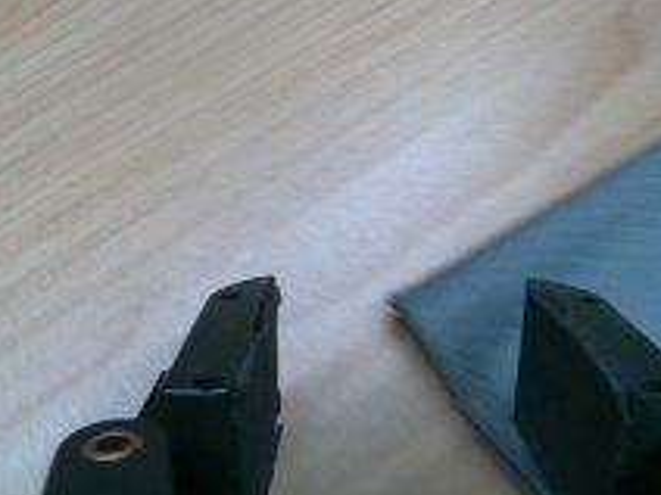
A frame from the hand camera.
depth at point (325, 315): 4.9 inches
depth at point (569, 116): 5.8 inches
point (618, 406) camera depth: 2.7 inches
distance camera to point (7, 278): 5.0 inches
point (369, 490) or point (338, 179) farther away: point (338, 179)
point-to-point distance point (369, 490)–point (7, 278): 3.0 inches
